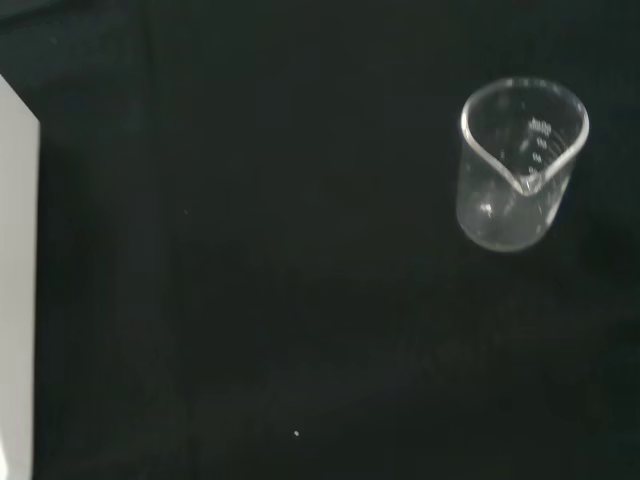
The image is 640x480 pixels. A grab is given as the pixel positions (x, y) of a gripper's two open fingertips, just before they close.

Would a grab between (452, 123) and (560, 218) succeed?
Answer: Yes

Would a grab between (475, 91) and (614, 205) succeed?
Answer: Yes

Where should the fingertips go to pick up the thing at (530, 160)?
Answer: [[437, 140], [601, 172]]

